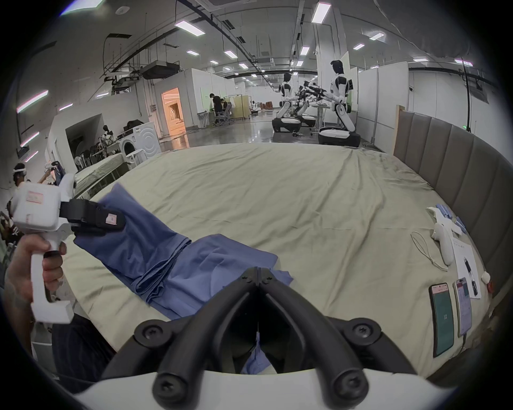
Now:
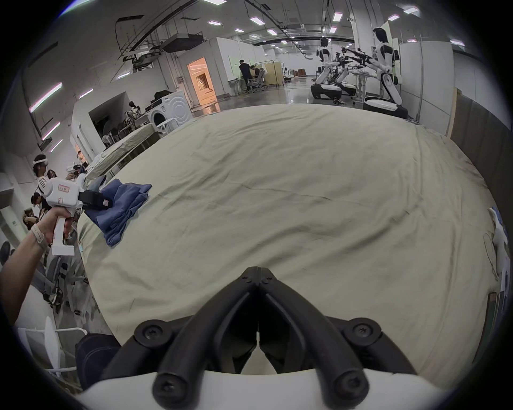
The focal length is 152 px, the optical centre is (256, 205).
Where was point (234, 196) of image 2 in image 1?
[171, 222]
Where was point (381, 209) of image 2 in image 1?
[268, 227]
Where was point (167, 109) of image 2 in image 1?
[137, 140]
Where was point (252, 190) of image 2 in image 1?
[183, 218]
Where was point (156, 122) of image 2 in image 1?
[126, 152]
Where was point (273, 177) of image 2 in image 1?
[198, 209]
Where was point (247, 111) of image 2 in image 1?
[201, 151]
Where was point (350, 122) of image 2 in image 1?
[280, 158]
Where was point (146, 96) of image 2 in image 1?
[119, 122]
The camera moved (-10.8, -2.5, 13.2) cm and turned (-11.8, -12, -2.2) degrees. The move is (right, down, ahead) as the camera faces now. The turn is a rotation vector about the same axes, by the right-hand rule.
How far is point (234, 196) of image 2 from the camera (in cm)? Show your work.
In image 1: (171, 222)
Lens distortion: too large to triangulate
Estimated depth ~ 27.9 cm
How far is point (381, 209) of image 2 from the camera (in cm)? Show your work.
In image 1: (268, 227)
Lens distortion: too large to triangulate
Estimated depth ~ 19.5 cm
